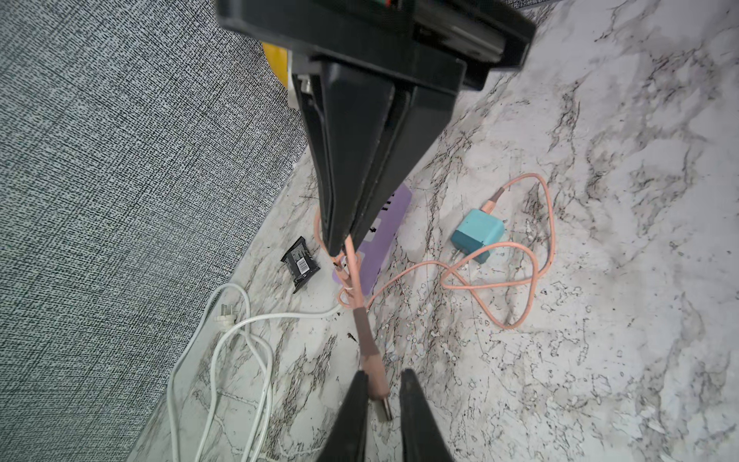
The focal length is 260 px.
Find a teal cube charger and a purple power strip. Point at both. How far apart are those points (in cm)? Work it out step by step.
Teal cube charger: at (481, 230), depth ≈ 27.5 cm
Purple power strip: at (375, 246), depth ≈ 34.1 cm
Difference across the image ≈ 11.4 cm
Depth difference = 34.1 − 27.5 = 6.6 cm
Distance = √(difference across the image² + depth difference²) = √(11.4² + 6.6²) = 13.2 cm
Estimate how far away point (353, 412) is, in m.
0.072
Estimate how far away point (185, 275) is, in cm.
50.3
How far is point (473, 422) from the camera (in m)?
0.234
